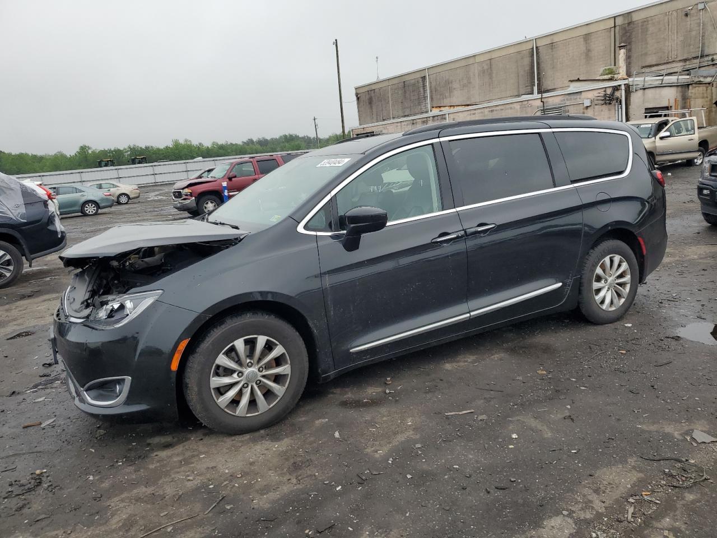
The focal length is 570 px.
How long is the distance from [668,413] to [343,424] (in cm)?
199

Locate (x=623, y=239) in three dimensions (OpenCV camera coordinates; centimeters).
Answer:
(237, -27, 505)

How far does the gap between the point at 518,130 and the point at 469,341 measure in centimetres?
181

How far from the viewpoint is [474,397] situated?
3822 millimetres

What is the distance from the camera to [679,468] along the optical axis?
2885 mm

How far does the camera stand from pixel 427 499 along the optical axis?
278 cm

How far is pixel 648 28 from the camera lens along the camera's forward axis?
36.0m

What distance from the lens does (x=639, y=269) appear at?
518 centimetres

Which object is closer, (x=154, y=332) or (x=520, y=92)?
(x=154, y=332)

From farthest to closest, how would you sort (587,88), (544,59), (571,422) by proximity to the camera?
(544,59), (587,88), (571,422)

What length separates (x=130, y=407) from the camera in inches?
130

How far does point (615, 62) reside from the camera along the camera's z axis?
3822cm

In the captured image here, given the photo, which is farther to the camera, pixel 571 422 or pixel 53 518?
pixel 571 422

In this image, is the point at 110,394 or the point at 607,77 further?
the point at 607,77

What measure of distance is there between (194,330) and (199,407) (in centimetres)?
47

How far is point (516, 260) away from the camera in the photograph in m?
4.38

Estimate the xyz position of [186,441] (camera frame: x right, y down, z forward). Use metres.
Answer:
(-1.07, 1.07, 3.51)

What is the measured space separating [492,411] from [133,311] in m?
2.28

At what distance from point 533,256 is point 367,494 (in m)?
2.44

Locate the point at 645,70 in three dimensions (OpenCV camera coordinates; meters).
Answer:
(18.29, -12.64, 36.06)

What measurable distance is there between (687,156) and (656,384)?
716 inches

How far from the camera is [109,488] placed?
3.08 metres

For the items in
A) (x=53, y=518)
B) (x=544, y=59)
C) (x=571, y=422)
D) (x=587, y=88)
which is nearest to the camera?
(x=53, y=518)
